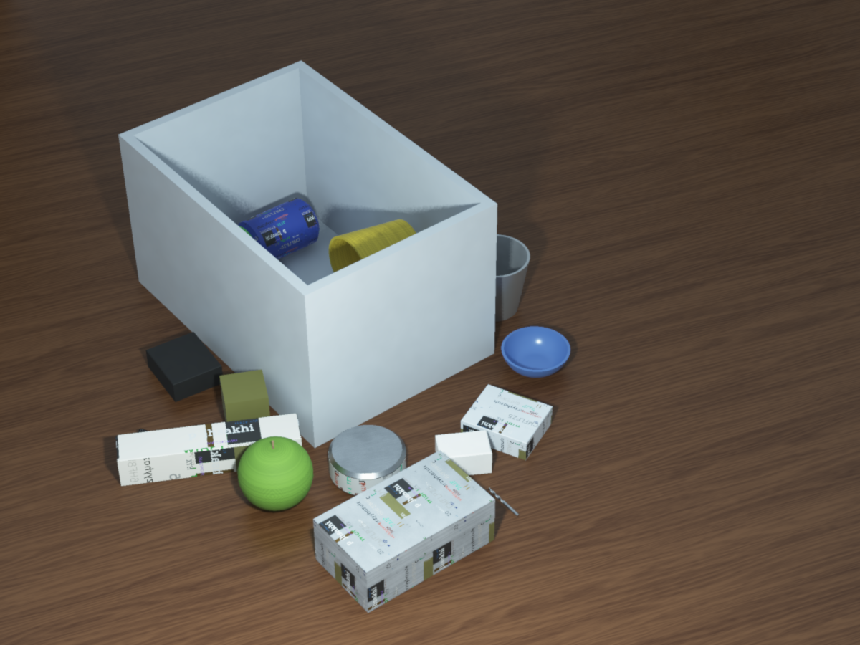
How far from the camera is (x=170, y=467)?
2.004 metres

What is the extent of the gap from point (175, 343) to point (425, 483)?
15.68 inches

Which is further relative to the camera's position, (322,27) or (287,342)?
(322,27)

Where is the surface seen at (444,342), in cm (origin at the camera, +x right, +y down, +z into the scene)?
(1.7, 2.3, 210.4)

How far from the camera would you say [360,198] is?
7.411 ft

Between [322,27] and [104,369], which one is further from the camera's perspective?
[322,27]

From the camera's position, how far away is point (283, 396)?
2066mm

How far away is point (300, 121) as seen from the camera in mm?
2300

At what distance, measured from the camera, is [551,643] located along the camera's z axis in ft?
6.025

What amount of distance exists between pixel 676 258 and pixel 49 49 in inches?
39.66

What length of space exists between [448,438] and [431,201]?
0.290 meters

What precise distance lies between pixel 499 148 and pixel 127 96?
54.1 centimetres

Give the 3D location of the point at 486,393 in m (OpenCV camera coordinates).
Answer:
(0.065, 0.081, 2.081)

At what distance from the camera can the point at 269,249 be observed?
2.265 metres

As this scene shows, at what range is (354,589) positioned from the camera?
1872 millimetres

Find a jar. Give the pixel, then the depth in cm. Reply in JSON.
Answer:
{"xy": [284, 228], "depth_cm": 227.5}

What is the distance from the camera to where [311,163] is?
232.8cm

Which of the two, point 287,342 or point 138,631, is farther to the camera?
point 287,342

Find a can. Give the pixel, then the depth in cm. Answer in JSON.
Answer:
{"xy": [365, 457], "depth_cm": 199.2}
